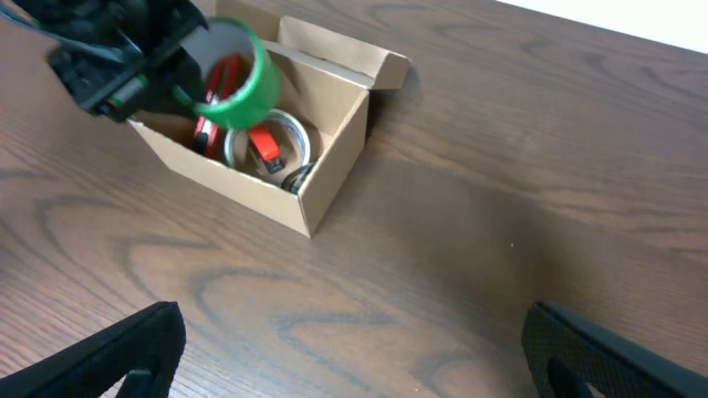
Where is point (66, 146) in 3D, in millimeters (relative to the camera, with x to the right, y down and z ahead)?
(-350, -63, 438)

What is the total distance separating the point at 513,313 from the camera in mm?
354

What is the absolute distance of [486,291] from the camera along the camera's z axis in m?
0.363

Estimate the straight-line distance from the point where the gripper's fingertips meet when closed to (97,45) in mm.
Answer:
234

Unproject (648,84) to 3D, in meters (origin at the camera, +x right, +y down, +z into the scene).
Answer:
(0.413, -0.157, 0.493)

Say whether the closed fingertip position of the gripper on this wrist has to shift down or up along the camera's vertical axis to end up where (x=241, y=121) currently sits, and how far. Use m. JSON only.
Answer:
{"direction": "up", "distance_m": 0.104}

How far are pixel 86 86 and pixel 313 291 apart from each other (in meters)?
0.251

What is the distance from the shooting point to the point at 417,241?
0.386 meters

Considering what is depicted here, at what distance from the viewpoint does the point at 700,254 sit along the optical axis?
38.2cm

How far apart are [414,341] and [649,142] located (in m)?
0.394

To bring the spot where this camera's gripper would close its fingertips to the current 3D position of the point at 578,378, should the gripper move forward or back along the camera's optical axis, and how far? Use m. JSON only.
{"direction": "back", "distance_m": 0.022}

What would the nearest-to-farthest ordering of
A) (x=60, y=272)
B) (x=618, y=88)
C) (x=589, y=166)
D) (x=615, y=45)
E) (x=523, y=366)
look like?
1. (x=523, y=366)
2. (x=60, y=272)
3. (x=589, y=166)
4. (x=618, y=88)
5. (x=615, y=45)

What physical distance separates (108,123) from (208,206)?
0.188 m

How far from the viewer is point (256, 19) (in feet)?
1.315

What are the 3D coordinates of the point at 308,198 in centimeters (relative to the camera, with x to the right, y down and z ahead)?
(-3.7, 0.1, 31.3)

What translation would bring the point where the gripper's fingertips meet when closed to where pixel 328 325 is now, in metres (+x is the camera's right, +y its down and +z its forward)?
(-0.022, 0.089, 0.252)

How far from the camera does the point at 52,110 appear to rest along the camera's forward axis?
1.517 feet

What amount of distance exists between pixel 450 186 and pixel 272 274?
222 mm

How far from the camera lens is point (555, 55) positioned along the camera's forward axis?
0.517m

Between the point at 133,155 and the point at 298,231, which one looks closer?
the point at 298,231

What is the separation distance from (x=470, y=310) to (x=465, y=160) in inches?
6.93

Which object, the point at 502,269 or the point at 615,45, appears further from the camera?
the point at 615,45

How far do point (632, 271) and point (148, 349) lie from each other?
452mm

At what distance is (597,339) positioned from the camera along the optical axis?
70 mm

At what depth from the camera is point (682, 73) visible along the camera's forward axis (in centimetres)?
50.3

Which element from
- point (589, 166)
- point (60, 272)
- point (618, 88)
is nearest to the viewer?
point (60, 272)

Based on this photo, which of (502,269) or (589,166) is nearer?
(502,269)
